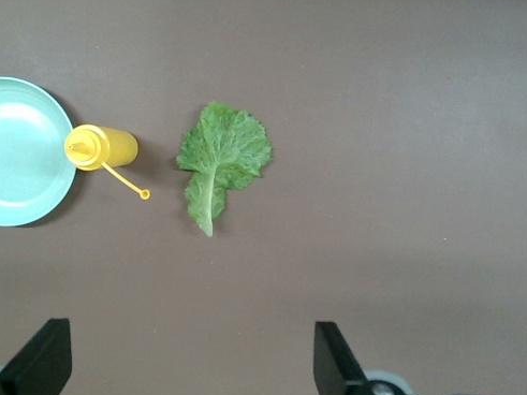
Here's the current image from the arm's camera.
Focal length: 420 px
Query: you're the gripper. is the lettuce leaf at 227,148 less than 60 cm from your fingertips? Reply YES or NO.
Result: YES
